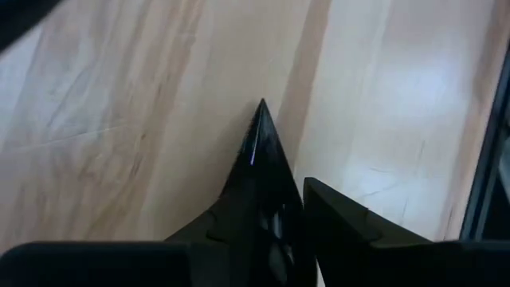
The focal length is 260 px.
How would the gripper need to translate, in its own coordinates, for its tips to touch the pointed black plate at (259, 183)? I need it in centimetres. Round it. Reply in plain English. The TCP reaches the pointed black plate at (259, 183) after a tool-frame translation of 1 centimeter to the left, 1 centimeter up and 1 centimeter back.
